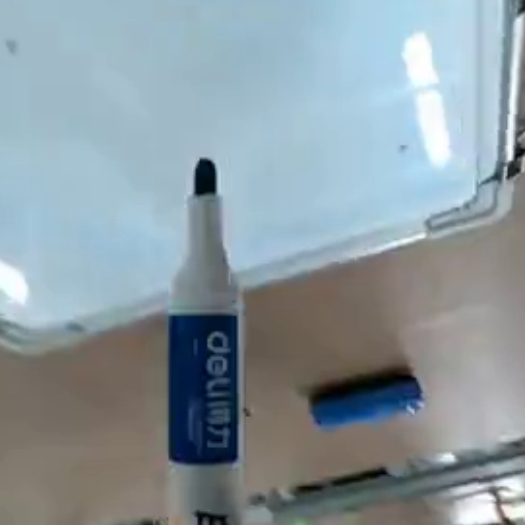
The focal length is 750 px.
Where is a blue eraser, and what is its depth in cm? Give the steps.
Pixel: (376, 400)
Edge pixels: (313, 413), (419, 389)
Size in the image = √((419 - 313)² + (413 - 389)²) = 109 px
Real size ≈ 10.6 cm
Distance from the camera = focal length · real size / size in the image = 750 · 10.6 / 109 = 72.9 cm
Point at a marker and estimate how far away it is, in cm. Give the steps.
Pixel: (204, 305)
Edge pixels: (169, 493), (239, 493)
Size in the image = 239 - 169 = 70 px
Real size ≈ 1.3 cm
Distance from the camera = focal length · real size / size in the image = 750 · 1.3 / 70 = 13.9 cm
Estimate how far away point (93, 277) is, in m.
0.40
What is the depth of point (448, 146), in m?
0.33
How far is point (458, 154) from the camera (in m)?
0.34
